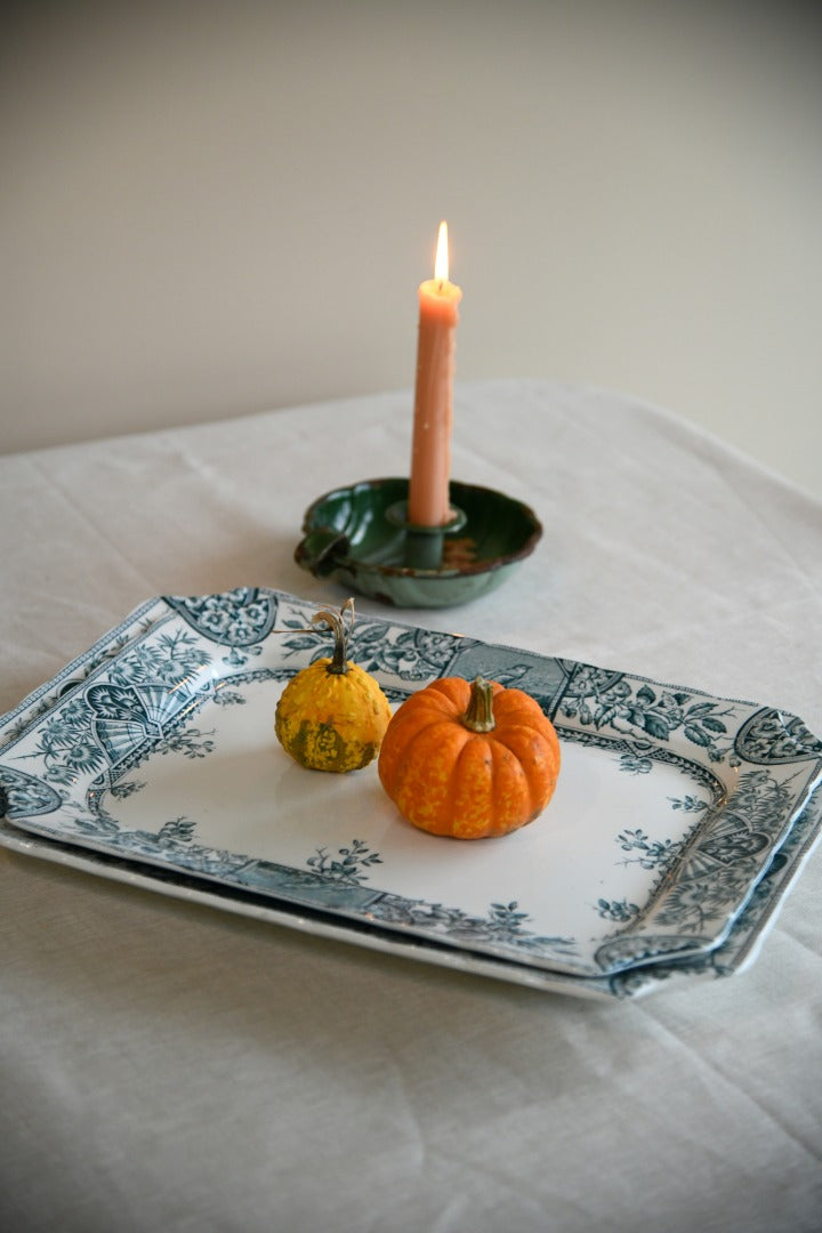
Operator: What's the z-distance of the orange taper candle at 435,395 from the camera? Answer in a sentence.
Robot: Relative to the camera, the orange taper candle at 435,395 sits at a depth of 112.9 cm.
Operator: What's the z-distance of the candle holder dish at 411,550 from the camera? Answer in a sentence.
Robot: Relative to the camera, the candle holder dish at 411,550 sits at a depth of 116.6 cm.
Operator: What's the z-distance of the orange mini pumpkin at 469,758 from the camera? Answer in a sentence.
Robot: Relative to the camera, the orange mini pumpkin at 469,758 sits at a depth of 88.7 cm.
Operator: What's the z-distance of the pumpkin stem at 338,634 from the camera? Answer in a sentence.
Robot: Relative to the camera, the pumpkin stem at 338,634 sits at a depth of 93.5 cm.
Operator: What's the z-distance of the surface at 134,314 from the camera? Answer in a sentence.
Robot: Relative to the camera, the surface at 134,314 sits at a depth of 153.6 cm.
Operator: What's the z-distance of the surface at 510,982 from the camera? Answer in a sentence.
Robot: Relative to the camera, the surface at 510,982 sits at a depth of 83.6 cm.
